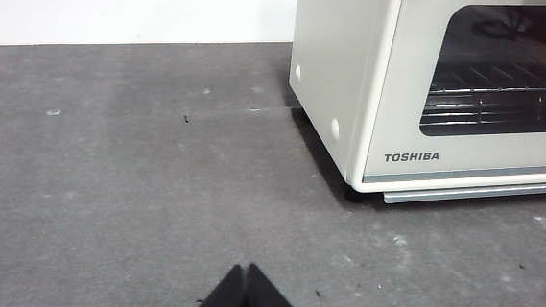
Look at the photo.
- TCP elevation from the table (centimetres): 12.0
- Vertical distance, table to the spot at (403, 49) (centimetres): 13.3
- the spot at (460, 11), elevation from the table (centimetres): 15.5
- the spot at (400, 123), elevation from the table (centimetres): 8.2
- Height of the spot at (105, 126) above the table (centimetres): 0.0
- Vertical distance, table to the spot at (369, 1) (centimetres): 15.6
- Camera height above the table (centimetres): 21.2
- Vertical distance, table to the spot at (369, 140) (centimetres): 7.0
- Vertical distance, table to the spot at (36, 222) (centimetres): 0.0
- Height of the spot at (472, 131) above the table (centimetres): 7.4
